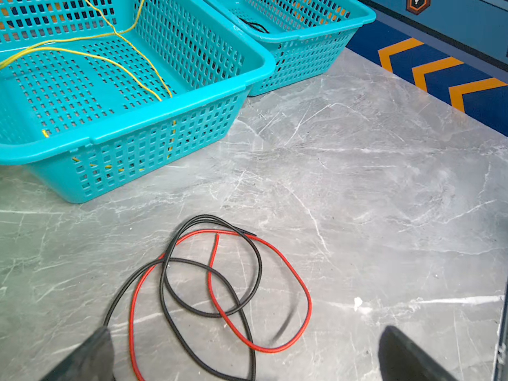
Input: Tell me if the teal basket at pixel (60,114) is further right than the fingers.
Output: Nope.
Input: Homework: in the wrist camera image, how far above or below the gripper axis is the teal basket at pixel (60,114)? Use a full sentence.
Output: For the arm to point straight at the teal basket at pixel (60,114), its up/down shift in the gripper's own frame is 1.3 cm up.
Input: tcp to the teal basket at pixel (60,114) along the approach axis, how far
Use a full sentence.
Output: Moving straight along its axis, the tool tip reaches the level of the teal basket at pixel (60,114) after 26.8 cm.
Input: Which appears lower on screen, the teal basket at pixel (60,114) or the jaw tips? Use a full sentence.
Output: In the shot, the jaw tips appear lower than the teal basket at pixel (60,114).
